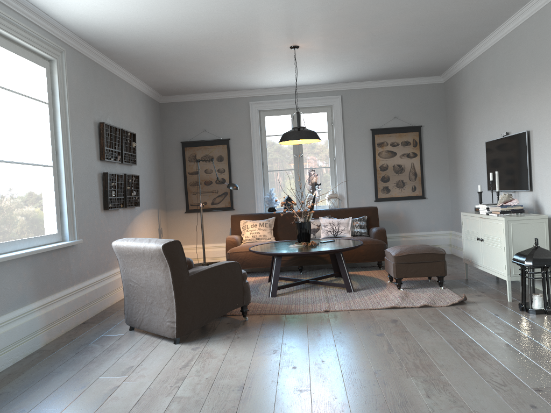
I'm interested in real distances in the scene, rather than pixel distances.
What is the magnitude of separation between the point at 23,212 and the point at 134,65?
19177mm

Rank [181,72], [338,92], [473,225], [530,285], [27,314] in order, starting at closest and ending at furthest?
[27,314] → [530,285] → [473,225] → [181,72] → [338,92]

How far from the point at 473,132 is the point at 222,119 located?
12.1ft

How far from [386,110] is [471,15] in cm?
275

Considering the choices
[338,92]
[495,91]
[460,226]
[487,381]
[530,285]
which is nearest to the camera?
[487,381]

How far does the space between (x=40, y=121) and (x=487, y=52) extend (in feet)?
16.3

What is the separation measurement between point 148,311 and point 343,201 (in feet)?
14.1

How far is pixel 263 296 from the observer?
16.7 feet

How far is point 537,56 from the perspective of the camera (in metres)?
4.52

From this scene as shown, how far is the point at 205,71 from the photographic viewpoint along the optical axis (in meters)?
6.22

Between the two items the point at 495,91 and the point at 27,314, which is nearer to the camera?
the point at 27,314

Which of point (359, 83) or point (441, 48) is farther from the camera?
point (359, 83)

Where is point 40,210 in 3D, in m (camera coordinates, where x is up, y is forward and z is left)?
(-0.33, 21.96, 10.83)

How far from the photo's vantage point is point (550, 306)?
12.5 ft

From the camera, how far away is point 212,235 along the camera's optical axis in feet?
25.0

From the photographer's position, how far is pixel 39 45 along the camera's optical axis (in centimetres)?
405

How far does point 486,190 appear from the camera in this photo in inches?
235

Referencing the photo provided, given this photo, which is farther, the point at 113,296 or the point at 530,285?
the point at 113,296

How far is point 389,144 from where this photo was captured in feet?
24.3

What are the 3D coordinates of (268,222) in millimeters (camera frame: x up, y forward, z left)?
(-278, 6791, 103)

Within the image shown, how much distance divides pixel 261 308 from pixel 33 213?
67.7 feet

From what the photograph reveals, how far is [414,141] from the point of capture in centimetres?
738

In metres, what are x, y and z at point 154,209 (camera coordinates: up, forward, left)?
(-0.09, 6.98, 1.78)
